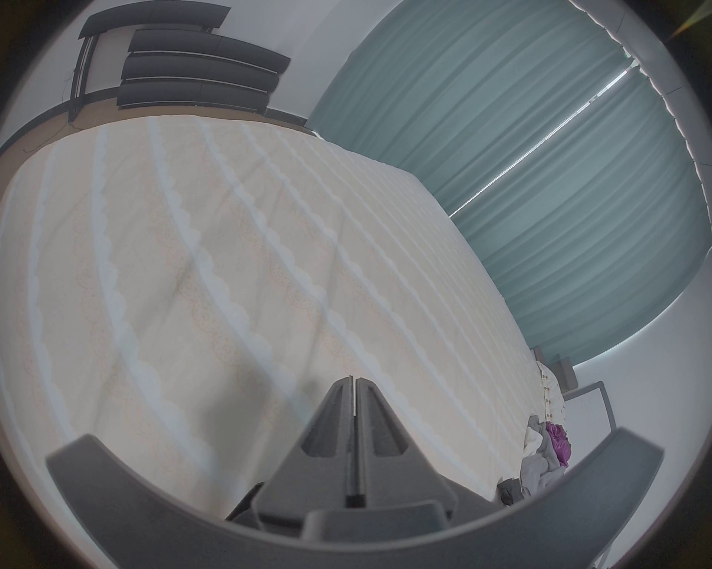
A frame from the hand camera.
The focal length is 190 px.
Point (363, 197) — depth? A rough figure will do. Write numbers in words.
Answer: thirty-eight centimetres
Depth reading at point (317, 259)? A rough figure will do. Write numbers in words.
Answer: twenty-two centimetres
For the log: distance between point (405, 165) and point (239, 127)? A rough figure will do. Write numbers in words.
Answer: one hundred thirty-eight centimetres
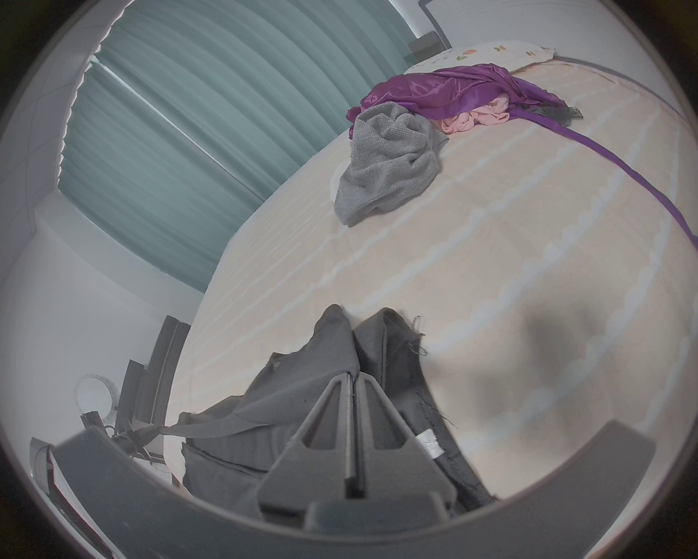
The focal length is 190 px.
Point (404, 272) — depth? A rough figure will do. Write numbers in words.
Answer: nineteen centimetres
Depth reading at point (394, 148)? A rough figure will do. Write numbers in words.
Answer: twenty-two centimetres
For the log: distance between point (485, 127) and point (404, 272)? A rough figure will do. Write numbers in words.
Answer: thirty-two centimetres
